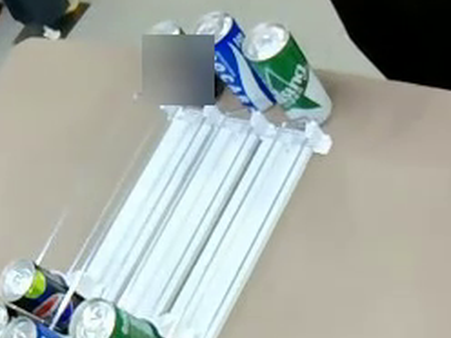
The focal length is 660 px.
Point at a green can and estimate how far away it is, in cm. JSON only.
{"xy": [271, 49], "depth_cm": 63.4}
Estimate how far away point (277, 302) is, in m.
0.664
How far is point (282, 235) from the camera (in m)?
0.694
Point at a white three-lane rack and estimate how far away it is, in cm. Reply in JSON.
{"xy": [171, 253], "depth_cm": 75.4}
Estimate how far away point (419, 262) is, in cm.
60.2
